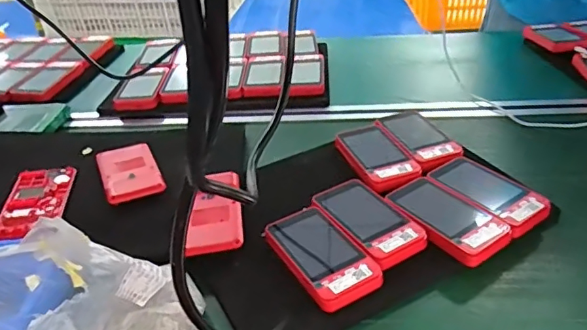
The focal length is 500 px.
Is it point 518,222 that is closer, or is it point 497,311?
point 497,311

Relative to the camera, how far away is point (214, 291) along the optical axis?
46.8cm

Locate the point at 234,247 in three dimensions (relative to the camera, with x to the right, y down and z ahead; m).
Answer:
(-0.056, 0.079, 0.482)

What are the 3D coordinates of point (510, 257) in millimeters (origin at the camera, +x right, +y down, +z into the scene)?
(211, 90, 476)

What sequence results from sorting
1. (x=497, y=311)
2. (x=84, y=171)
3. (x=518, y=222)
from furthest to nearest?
(x=84, y=171) → (x=518, y=222) → (x=497, y=311)

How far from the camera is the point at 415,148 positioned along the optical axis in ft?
1.946

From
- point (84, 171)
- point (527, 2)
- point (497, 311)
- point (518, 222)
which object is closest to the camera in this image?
point (497, 311)

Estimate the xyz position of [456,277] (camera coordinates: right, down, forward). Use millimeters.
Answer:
(151, 104, 454)

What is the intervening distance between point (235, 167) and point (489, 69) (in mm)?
628

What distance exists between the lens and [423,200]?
519 mm

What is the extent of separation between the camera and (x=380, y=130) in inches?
24.80

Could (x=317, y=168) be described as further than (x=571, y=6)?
No

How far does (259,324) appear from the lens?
42.8 centimetres

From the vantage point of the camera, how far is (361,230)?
48.1cm

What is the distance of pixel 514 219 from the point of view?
0.474 metres

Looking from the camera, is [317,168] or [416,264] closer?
[416,264]

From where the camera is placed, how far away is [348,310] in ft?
1.390

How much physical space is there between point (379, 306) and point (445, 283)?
69 mm

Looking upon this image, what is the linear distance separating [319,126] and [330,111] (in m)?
0.032

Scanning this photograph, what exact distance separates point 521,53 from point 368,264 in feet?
2.244

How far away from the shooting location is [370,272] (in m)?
0.432

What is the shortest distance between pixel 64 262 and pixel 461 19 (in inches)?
62.18

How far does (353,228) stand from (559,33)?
0.645 meters
